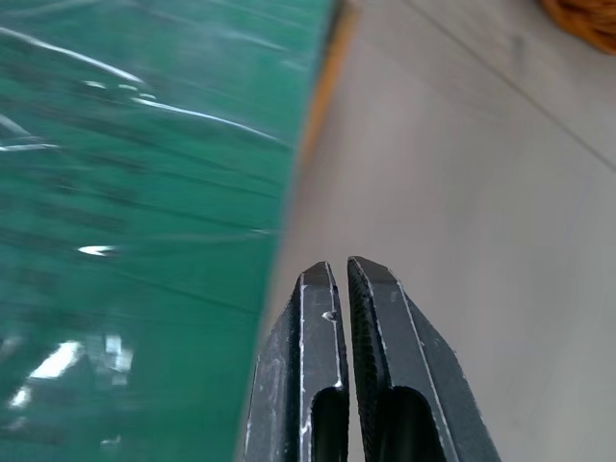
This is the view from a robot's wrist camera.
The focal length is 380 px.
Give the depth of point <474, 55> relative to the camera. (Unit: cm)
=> ~21.4 cm
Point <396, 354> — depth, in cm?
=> ~6.4 cm
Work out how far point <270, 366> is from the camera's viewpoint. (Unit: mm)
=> ~64 mm
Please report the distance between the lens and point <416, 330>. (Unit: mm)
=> ~69 mm
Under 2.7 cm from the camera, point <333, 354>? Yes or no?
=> No
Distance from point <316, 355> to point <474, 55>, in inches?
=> ~8.5 in
